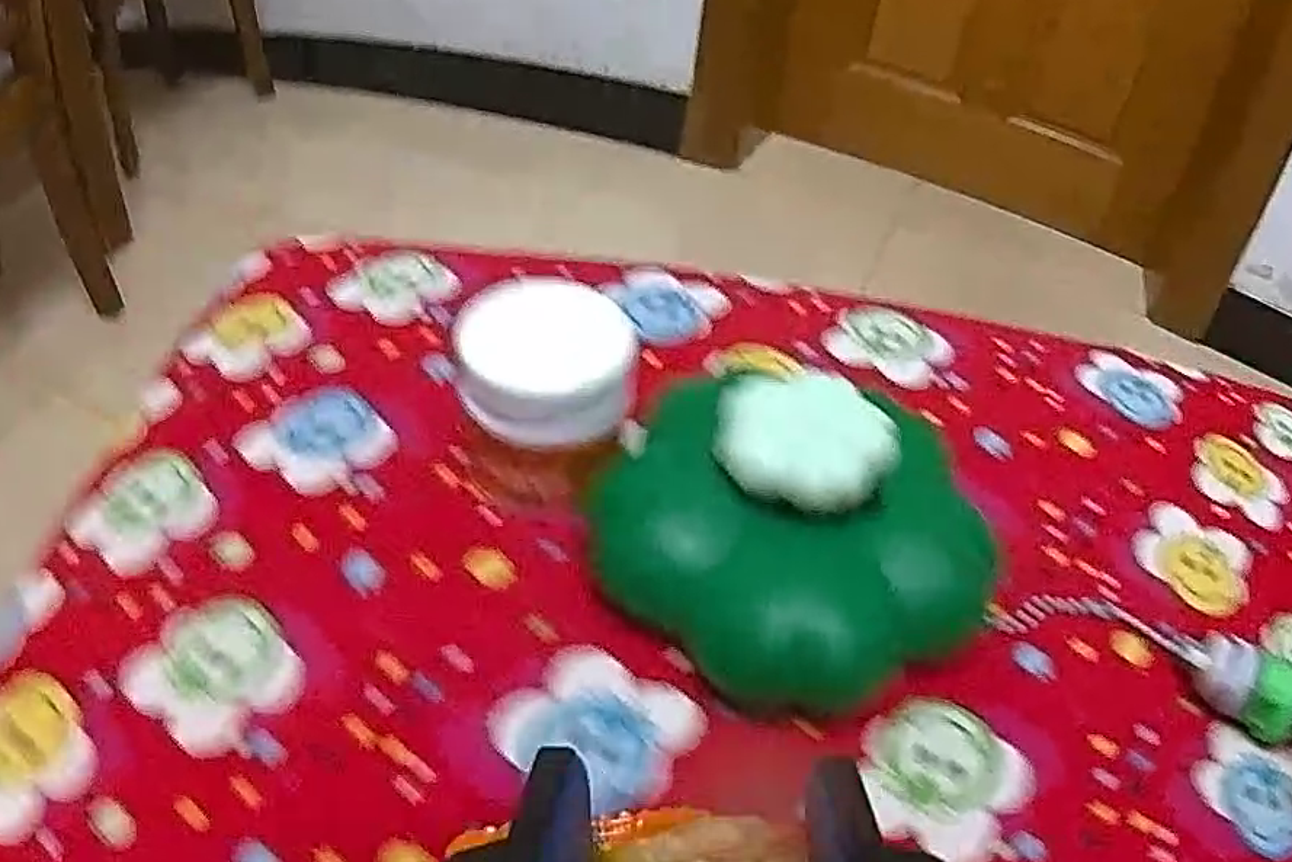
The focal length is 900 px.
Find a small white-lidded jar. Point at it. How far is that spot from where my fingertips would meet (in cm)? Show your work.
Where the fingertips would meet: at (706, 782), depth ≈ 13.1 cm
Small white-lidded jar: at (544, 351), depth ≈ 19.3 cm
Ahead = object depth - fingertip depth = 19.3 - 13.1 = 6.2 cm
Right of the fingertips ≈ -3.6 cm
Down from the fingertips ≈ -7.9 cm
Straight-line distance = √(ahead² + right² + down²) = √(6.2² + (-3.6)² + (-7.9)²) = 10.7 cm
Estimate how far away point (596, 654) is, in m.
0.191
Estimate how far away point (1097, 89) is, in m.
1.312
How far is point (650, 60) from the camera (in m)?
1.391
